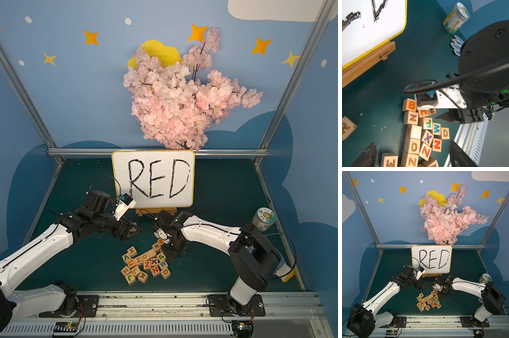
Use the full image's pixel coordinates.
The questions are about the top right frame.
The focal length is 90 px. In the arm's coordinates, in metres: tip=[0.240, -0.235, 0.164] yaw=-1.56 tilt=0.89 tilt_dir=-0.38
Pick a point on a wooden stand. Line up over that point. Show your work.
Wooden stand: at (355, 71)
Spot straight below the gripper: (385, 131)
Gap right in the image: about -0.076 m
Gap up in the image: about 0.106 m
Image right, in the arm's axes = (cos(yaw), sin(yaw)) = (cos(-1.56), sin(-1.56)) = (0.011, -1.000)
Image up, in the arm's axes = (-sin(yaw), cos(yaw)) = (1.000, 0.011)
Move = gap right * image right + gap up * image up = -0.076 * (0.011, -1.000) + 0.106 * (1.000, 0.011) = (0.105, 0.077) m
New position = tip + move = (0.240, -0.235) + (0.105, 0.077) = (0.345, -0.158) m
Length of the move = sqrt(0.105^2 + 0.077^2) = 0.130 m
Lined up before moving (within 0.02 m)? 0.130 >= 0.02, so no
